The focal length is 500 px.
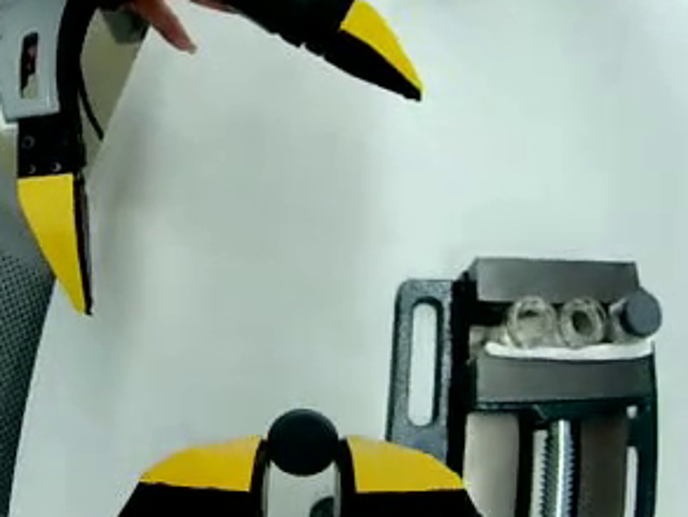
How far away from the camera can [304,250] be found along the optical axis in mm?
251

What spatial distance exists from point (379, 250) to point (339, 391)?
7.3 cm

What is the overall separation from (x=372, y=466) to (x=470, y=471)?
0.106 m

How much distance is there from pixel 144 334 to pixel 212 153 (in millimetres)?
111

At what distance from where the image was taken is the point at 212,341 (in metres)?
0.232

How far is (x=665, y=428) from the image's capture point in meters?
0.210

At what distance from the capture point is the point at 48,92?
0.143m

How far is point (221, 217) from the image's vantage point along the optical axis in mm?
259

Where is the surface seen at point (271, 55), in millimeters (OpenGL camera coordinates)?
(-47, 134, -308)

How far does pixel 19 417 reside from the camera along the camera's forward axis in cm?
24.1

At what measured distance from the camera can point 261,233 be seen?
0.837 ft

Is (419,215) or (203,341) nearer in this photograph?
(203,341)

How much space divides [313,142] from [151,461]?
19.2 cm

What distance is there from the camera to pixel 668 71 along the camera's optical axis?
0.999 ft

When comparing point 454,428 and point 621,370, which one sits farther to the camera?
point 454,428

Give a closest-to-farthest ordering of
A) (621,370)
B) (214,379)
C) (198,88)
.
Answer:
(621,370) → (214,379) → (198,88)

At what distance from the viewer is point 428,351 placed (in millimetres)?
229

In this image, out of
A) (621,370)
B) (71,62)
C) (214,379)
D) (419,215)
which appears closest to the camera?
(71,62)

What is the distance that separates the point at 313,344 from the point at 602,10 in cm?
34.2

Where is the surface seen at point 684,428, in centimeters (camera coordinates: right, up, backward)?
(18.2, -9.5, -20.9)

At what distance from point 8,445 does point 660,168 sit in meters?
0.432

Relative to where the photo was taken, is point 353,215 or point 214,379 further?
point 353,215

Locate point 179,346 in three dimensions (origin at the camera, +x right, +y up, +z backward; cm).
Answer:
(-7.9, -4.4, -23.1)
